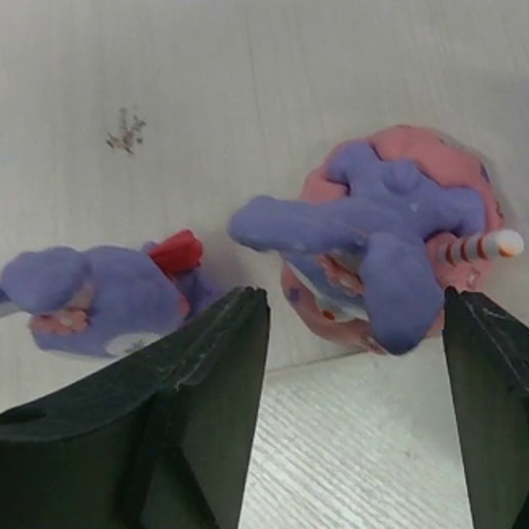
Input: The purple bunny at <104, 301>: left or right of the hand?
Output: left
